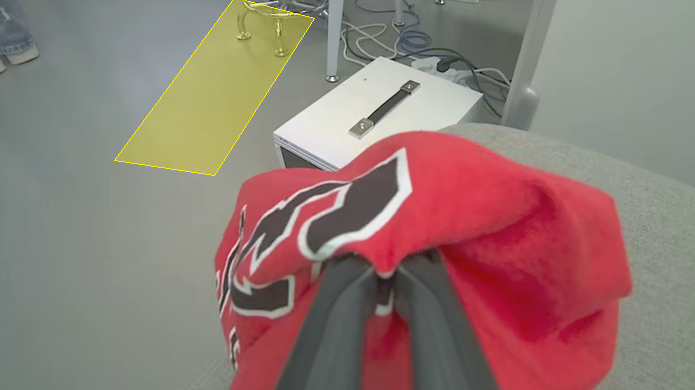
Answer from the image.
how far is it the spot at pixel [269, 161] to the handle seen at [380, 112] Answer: approximately 311mm
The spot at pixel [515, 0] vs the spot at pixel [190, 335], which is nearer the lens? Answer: the spot at pixel [190, 335]
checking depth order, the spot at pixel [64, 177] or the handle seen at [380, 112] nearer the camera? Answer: the handle seen at [380, 112]
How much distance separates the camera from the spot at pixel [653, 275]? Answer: approximately 247mm
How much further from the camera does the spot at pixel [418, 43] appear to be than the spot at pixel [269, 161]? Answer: approximately 303mm
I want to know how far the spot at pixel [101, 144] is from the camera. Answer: approximately 953mm
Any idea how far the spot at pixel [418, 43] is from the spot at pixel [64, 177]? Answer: approximately 1020mm
